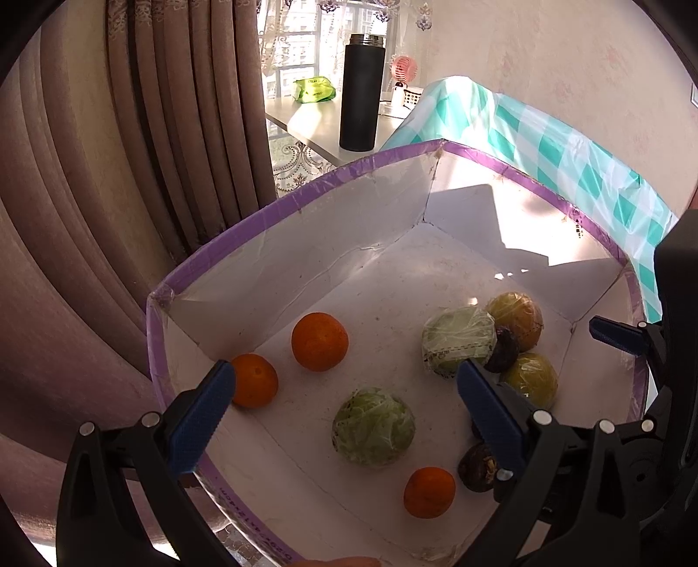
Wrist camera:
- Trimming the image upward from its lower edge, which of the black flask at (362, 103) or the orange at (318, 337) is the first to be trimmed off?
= the orange
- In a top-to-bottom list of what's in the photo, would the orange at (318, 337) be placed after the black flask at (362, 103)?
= yes
